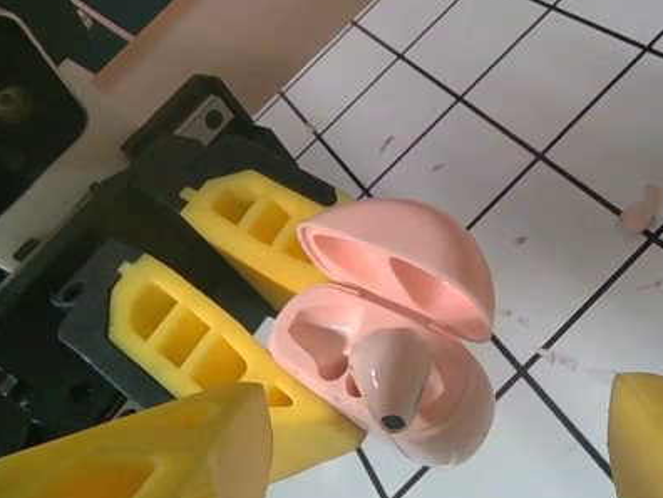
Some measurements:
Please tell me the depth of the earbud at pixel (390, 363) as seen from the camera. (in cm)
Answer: I'd say 10.8 centimeters.
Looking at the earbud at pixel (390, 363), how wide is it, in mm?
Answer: About 13 millimeters across.
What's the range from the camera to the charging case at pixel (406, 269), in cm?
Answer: 11.8 centimeters.
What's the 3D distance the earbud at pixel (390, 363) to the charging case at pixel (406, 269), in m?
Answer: Around 0.017 meters.
